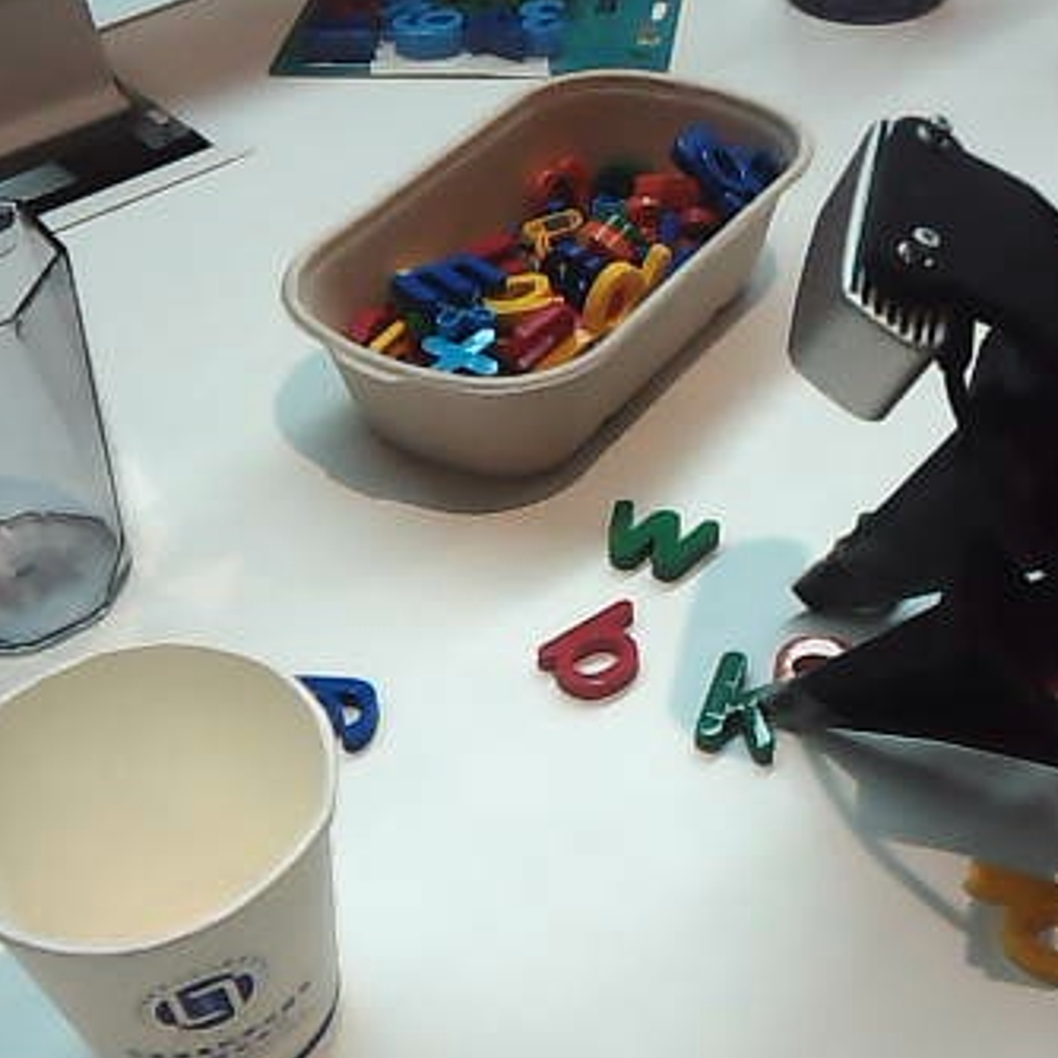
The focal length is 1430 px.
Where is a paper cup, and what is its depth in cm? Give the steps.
Pixel: (147, 872)
Endpoints: (27, 689), (338, 1018)
Size in the image = √((338 - 27)² + (1018 - 689)²) = 453 px
Physical size ≈ 9.6 cm
Depth = focal length × physical size / size in the image = 1430 × 9.6 / 453 = 30.3 cm
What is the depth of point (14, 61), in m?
0.624
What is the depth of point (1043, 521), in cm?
28.7
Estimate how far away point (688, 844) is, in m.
0.347
